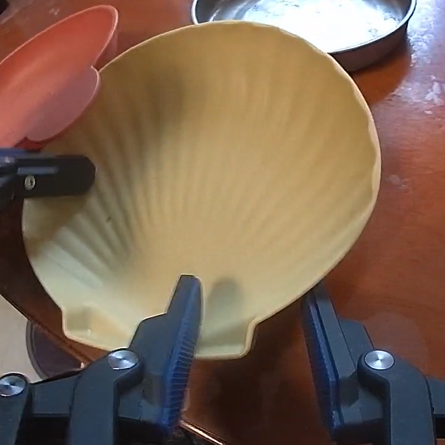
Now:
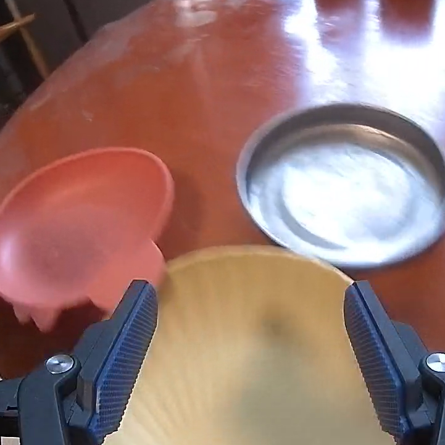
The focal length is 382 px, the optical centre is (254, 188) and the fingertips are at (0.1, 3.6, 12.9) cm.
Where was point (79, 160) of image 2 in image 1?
[40, 37]
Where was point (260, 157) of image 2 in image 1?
out of view
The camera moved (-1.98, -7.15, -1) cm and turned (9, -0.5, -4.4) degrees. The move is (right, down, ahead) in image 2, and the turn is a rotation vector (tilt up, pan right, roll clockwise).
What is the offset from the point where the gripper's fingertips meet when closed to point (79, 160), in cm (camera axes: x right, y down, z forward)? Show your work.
In image 1: (40, 37)
Lens distortion: too large to triangulate
Depth by eye ≈ 29.0 cm
Right of the camera ≈ -14.4 cm
Down from the camera ≈ -2.3 cm
From the fingertips = (right, down, depth) − fingertips = (-14.4, -2.3, 29.0) − (0.1, 3.6, 12.9) = (-14.5, -5.9, 16.1) cm
Is that point where the fingertips would close? no
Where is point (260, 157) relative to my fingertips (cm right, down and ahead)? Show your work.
In image 1: out of view, so can't triangulate
Depth by eye ≈ 26.8 cm
Right of the camera = (x − centre x) × depth ÷ focal length = (260 − 254) × 26.8 ÷ 382 = 0.4 cm
Down from the camera = (y − centre y) × depth ÷ focal length = (157 − 188) × 26.8 ÷ 382 = -2.2 cm
From the fingertips = (right, down, depth) − fingertips = (0.4, -2.2, 26.8) − (0.1, 3.6, 12.9) = (0.3, -5.8, 13.9) cm
Is that point where the fingertips would close? no
